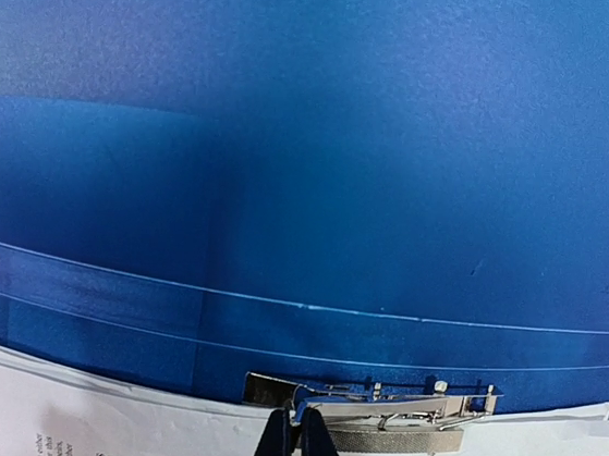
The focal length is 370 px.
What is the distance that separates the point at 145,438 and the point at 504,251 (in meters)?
0.137

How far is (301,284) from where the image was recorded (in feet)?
0.364

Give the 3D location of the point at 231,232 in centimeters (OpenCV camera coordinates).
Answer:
(-2.1, 0.1, 10.4)

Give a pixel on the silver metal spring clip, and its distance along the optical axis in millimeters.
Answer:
(376, 407), 110 millimeters

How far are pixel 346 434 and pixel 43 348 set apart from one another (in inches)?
4.03

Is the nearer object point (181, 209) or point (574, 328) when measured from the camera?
point (181, 209)

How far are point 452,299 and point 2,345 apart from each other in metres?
0.161

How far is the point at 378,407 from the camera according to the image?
110 mm

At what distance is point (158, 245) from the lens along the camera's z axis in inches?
4.08

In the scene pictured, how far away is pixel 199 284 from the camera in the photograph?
0.353 ft

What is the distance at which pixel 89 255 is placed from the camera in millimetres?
102

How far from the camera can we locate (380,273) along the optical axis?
11.2 centimetres

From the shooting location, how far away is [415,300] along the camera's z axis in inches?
4.58

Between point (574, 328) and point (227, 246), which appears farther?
point (574, 328)

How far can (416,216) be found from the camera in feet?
0.348

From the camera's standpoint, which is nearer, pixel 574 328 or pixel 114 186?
pixel 114 186

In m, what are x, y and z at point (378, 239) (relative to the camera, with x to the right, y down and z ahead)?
(0.022, 0.004, 0.109)

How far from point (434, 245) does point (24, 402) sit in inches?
6.06
